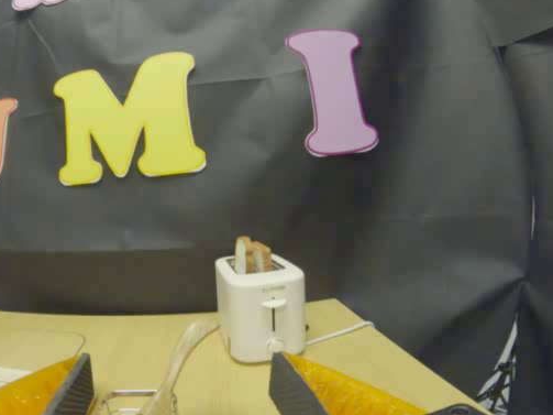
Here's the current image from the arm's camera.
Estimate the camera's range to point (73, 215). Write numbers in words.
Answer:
Twenty-nine inches.
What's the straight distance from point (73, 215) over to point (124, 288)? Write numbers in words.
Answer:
Nine inches.
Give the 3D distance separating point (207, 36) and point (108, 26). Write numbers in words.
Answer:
Eleven inches.
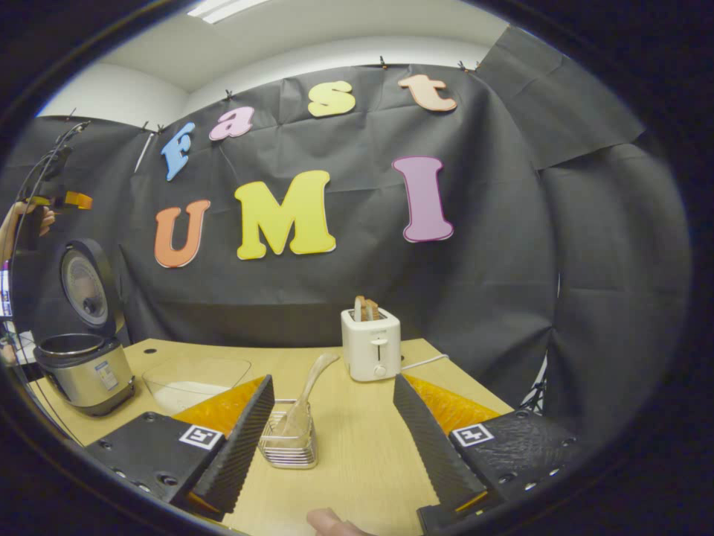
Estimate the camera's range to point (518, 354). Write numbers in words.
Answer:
Twenty-five inches.
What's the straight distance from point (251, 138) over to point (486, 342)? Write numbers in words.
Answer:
Forty-eight inches.
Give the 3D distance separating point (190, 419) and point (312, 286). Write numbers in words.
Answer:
Twenty-seven inches.
